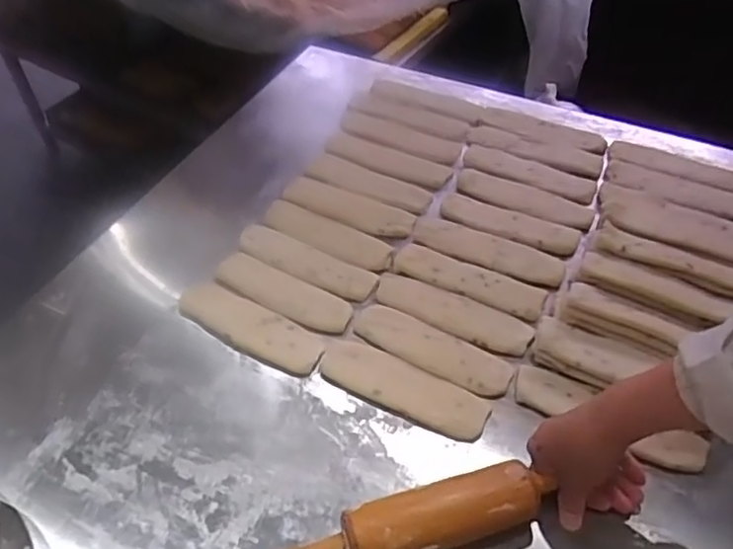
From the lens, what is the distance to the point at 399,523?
514mm

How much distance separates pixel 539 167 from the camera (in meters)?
0.898

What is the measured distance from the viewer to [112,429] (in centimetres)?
63.4

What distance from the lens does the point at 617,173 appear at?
2.896ft

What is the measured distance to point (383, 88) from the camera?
41.27 inches

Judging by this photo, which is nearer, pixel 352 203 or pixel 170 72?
pixel 352 203

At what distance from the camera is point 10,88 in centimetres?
204.8

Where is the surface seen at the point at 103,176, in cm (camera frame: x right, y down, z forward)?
(-88.2, -32.9, 208.2)

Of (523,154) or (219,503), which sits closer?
(219,503)

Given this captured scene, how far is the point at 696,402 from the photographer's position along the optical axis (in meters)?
0.427

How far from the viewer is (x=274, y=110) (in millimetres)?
1032

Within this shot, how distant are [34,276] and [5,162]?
1.307 feet

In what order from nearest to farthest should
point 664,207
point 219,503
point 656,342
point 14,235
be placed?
point 219,503
point 656,342
point 664,207
point 14,235

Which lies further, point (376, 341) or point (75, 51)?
point (75, 51)

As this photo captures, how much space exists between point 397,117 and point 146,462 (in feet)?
2.077

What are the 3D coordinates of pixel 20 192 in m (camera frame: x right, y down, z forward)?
(-1.192, -0.284, 2.140)

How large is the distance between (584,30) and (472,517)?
117.2cm

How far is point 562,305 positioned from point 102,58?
1.520 metres

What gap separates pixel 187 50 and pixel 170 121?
306 mm

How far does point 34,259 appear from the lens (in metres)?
2.176

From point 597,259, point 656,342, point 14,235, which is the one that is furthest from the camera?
point 14,235

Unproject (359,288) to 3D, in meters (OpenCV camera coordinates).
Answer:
(-0.009, 0.017, 0.758)

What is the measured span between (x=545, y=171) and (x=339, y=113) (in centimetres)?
36.3
